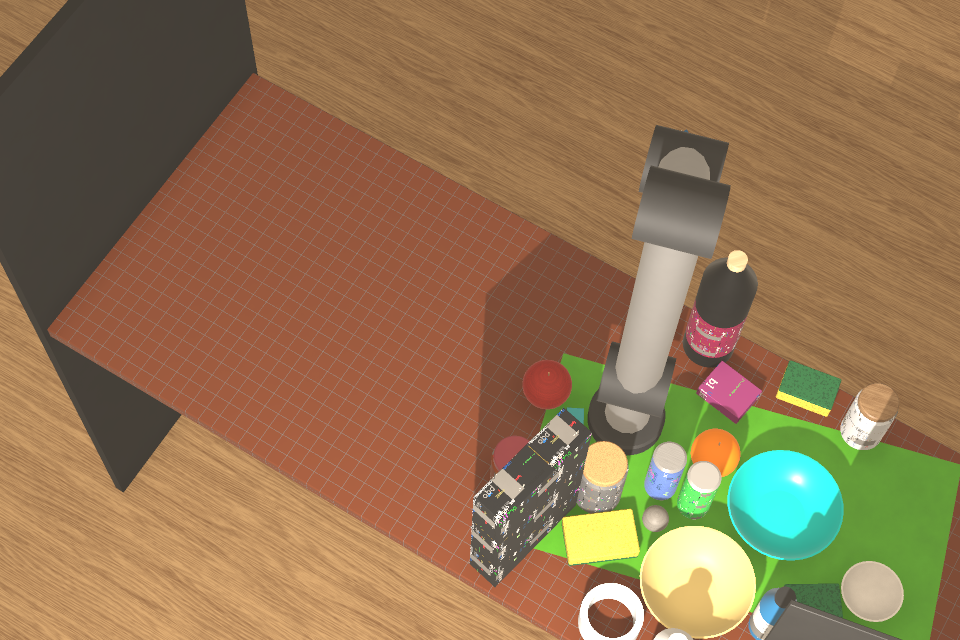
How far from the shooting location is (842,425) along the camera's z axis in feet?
9.020

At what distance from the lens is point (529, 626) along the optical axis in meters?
3.423

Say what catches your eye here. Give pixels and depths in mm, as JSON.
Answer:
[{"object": "box", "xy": [729, 392], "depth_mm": 2765}, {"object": "bowl", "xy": [872, 591], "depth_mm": 2647}]

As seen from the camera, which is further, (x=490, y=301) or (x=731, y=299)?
(x=490, y=301)

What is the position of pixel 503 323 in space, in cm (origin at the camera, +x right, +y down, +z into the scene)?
(4.0, 0.6, 284.1)

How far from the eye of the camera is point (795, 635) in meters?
2.290

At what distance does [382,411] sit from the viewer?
276.6 cm

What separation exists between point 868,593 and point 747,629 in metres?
0.205

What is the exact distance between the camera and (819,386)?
276.4cm

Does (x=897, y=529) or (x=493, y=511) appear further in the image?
(x=897, y=529)

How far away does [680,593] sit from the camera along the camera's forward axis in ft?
8.656

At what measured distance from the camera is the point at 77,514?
11.499 feet

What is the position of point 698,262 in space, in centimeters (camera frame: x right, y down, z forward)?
(49.8, -13.1, 379.7)

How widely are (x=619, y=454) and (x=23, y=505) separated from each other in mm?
1506

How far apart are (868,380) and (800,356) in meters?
0.157

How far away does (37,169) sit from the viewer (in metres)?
2.517

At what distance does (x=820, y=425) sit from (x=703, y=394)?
201mm

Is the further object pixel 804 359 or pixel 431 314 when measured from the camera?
pixel 804 359
